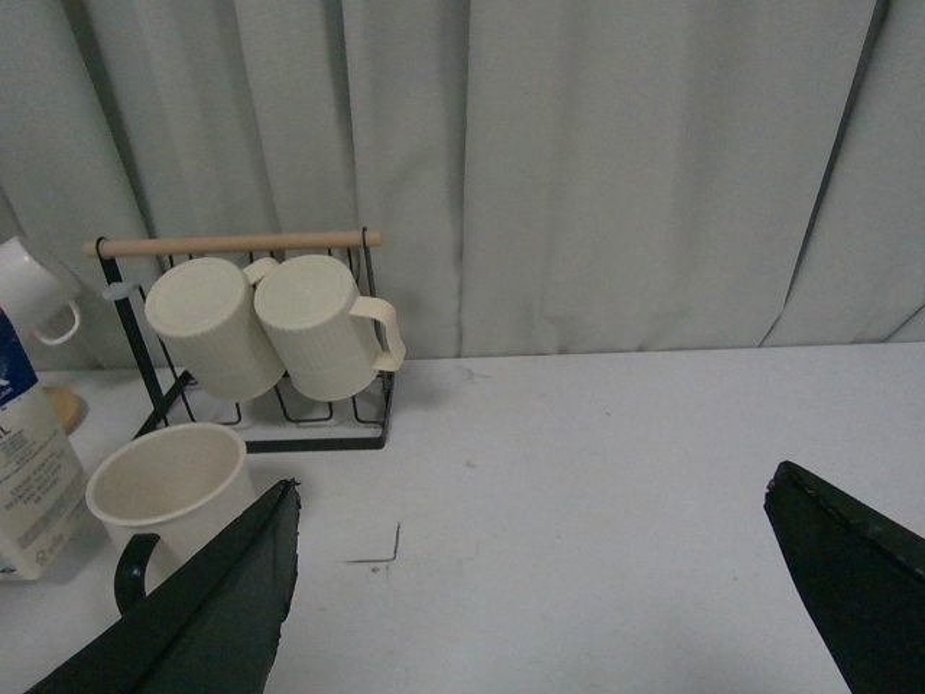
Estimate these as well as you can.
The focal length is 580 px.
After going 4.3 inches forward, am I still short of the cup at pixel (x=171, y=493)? Yes.
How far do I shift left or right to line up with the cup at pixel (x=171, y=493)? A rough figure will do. 8 inches to the left.
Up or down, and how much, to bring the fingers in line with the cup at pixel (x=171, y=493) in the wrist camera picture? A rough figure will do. 9 inches down.
